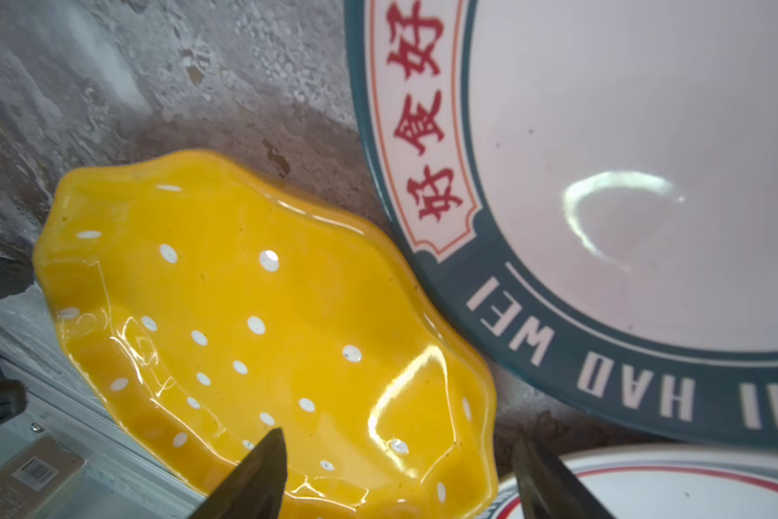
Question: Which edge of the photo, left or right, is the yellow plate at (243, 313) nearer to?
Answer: left

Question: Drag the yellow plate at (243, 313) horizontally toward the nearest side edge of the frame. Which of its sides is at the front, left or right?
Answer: left

